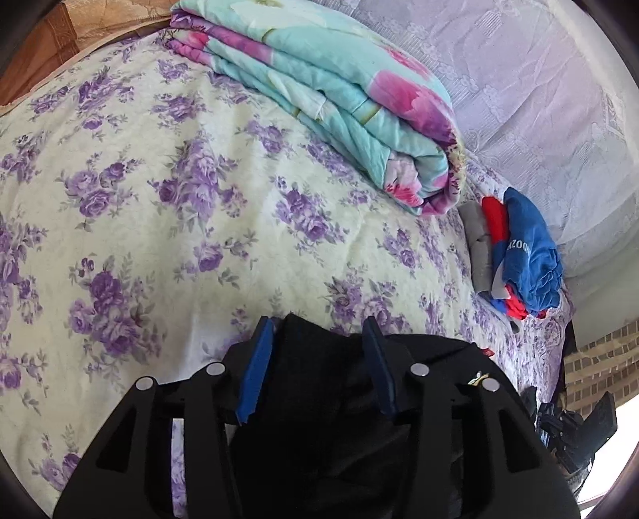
### Given pixel [489, 333] and pixel [300, 458], return the one closer to the camera.
(A) pixel [300, 458]
(B) pixel [489, 333]
A

### camera to pixel [497, 298] distance pls
(A) 2.9 inches
(B) 11.5 inches
(C) 5.8 inches
B

### In terms of distance from the camera, by what margin does pixel [421, 218] exceed pixel [411, 174]?
(A) 2.0 inches
(B) 3.0 inches
A

### Camera-to-pixel [330, 330] range?
(A) 13.2 inches
(B) 3.9 inches
(C) 5.9 inches
(D) 8.8 inches
C

### Range to pixel [397, 85]?
(A) 7.4 inches
(B) 4.5 inches
A

### How far is pixel [411, 174] to pixel [421, 218]?
(A) 11.9 inches
(B) 24.7 inches
(C) 5.7 inches
(D) 2.7 inches
D

